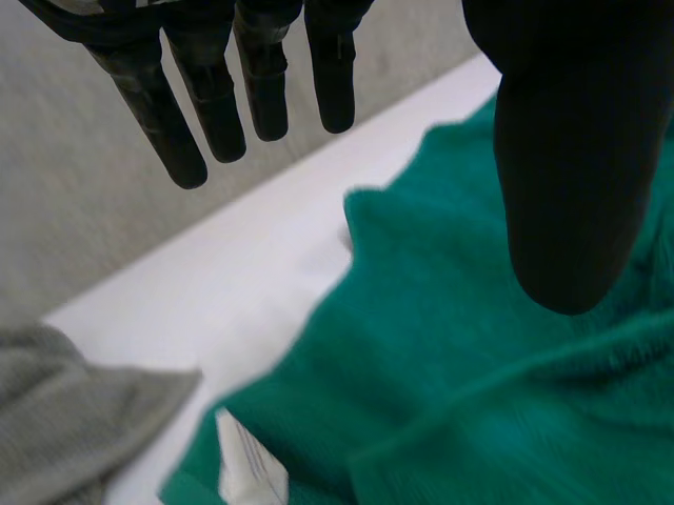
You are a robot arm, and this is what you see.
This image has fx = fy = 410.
(1) Give me the range from the camera to the spot at x=23, y=361.
A. 18.1 centimetres
B. 47.7 centimetres
C. 29.3 centimetres
D. 11.1 centimetres
Solution: C. 29.3 centimetres
(2) I need the actual distance from the spot at x=222, y=349 to the spot at x=421, y=40, not the on-screen one.
A. 30.4 centimetres
B. 65.0 centimetres
Solution: B. 65.0 centimetres
(3) camera to the spot at x=64, y=134 distance pls
A. 76.9 centimetres
B. 51.9 centimetres
C. 35.0 centimetres
Solution: B. 51.9 centimetres
